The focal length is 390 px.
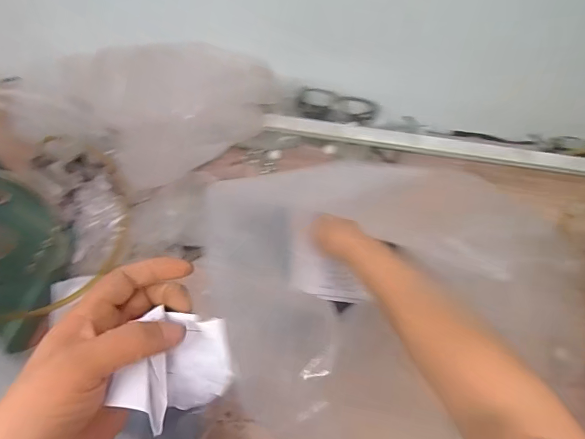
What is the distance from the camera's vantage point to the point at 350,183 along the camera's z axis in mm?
894

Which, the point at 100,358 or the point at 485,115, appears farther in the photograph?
the point at 485,115

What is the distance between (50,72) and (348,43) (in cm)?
63.0

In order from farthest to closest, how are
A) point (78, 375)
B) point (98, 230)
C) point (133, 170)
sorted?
point (98, 230) → point (133, 170) → point (78, 375)

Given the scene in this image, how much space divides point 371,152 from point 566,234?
1.524ft

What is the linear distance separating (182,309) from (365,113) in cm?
66.3

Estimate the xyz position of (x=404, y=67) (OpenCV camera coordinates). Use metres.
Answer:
(0.238, -0.325, 0.834)

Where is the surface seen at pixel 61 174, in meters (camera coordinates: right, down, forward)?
(-0.499, -0.098, 0.847)

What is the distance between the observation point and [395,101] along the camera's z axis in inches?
34.02

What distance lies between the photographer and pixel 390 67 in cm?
83.9

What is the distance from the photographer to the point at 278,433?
58.6 cm

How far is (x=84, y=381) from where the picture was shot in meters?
0.202

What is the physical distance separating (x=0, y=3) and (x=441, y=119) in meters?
0.912

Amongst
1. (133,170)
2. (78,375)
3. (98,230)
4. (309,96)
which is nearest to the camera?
(78,375)

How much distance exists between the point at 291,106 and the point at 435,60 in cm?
31.7

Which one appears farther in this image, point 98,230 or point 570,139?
point 570,139

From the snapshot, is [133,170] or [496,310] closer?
[133,170]

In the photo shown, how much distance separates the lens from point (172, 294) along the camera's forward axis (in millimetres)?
281

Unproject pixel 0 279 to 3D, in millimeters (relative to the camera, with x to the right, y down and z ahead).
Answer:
(-450, 93, 604)

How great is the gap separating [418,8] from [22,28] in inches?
31.10

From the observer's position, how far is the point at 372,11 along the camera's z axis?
2.601ft

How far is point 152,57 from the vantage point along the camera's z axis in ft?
1.582

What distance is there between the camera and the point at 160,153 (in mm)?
556
